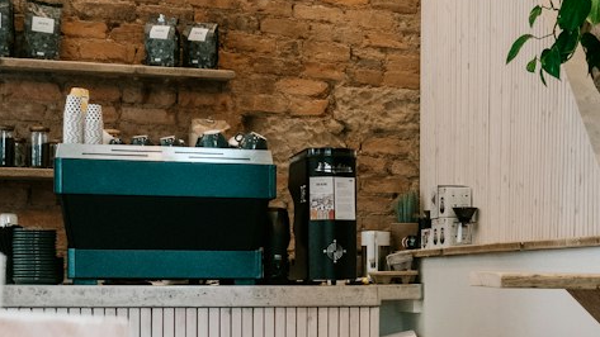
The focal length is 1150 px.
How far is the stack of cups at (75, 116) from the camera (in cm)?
390.3
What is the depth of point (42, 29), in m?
5.820
